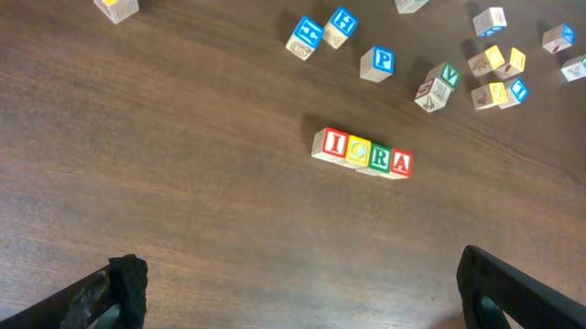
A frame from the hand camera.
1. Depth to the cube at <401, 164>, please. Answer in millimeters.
About 359 millimeters
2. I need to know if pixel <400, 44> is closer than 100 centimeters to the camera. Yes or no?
Yes
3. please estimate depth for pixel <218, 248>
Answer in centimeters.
About 30.5 centimeters
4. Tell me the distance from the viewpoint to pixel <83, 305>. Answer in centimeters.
About 6.6 centimeters
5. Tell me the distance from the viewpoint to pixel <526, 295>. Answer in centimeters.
About 6.5 centimeters
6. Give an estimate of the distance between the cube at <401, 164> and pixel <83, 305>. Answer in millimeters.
About 344 millimeters
